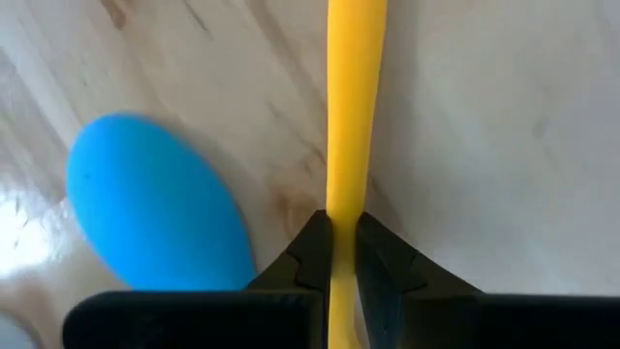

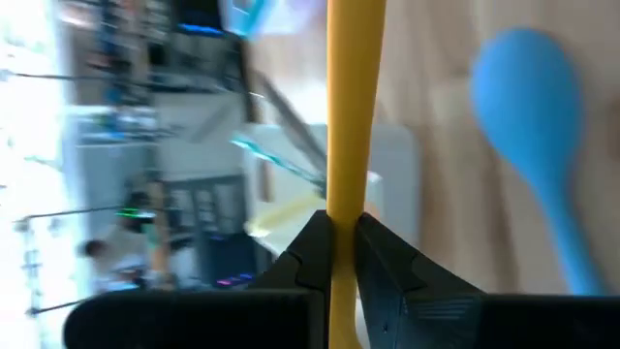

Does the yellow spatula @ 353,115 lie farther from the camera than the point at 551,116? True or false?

False

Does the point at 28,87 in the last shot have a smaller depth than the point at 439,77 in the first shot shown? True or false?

False

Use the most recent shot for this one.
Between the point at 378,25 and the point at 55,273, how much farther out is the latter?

Roughly 299.0 cm

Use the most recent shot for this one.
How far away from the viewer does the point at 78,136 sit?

Roughly 317.3 cm

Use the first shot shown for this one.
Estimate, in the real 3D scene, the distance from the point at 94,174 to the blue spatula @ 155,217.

Roughly 2.5 cm

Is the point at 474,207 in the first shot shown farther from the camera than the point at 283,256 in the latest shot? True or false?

True

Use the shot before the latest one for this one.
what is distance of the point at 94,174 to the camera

Roughly 10.0 cm

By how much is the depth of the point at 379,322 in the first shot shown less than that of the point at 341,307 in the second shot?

2.9 cm

